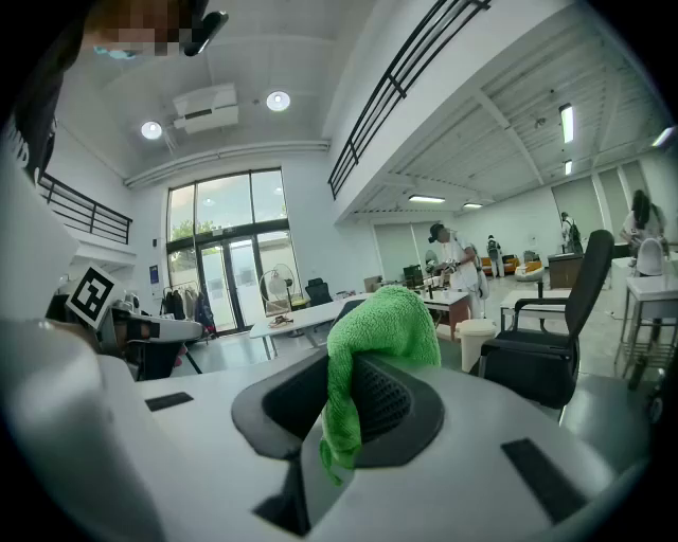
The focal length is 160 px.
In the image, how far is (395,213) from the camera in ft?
16.254

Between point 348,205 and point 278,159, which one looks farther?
point 278,159

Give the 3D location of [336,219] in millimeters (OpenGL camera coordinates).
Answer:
(-95, 1322, -4032)

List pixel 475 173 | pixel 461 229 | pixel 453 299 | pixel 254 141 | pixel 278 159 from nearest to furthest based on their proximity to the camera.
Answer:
pixel 453 299 < pixel 475 173 < pixel 254 141 < pixel 278 159 < pixel 461 229

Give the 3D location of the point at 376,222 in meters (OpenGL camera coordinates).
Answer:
(1.115, 1.462, -4.712)

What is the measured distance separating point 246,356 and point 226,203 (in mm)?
3885

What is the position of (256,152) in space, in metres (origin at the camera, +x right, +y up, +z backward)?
(-2.319, 3.292, -3.586)

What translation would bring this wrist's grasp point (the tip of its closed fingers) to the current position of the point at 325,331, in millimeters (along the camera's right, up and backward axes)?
(-274, -1156, -2933)

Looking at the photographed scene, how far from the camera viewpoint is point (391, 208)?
178.04 inches

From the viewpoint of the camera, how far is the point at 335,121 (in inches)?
126.75

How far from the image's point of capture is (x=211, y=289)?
346.4 centimetres

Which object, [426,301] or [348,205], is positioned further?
[348,205]

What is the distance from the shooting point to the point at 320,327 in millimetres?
3322

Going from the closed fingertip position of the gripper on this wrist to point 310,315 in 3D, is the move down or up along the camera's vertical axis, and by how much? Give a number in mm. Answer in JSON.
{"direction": "down", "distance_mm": 308}

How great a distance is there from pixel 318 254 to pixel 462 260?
3.205m

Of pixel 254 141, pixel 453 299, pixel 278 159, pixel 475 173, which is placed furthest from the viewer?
pixel 278 159

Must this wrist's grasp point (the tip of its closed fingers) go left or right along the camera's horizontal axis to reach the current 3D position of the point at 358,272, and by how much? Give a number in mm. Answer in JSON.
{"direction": "right", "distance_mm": 519}

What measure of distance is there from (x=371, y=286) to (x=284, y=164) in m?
4.303

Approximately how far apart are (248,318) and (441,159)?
5.461 metres

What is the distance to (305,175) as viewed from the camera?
4142 mm

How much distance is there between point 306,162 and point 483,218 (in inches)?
234.71

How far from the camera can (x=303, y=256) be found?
4023mm

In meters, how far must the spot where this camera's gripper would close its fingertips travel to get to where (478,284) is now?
2.323

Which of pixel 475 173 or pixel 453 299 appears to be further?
pixel 475 173

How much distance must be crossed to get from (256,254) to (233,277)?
856mm

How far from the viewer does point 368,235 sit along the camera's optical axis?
180.72 inches

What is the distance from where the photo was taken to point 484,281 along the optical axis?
1.638 metres
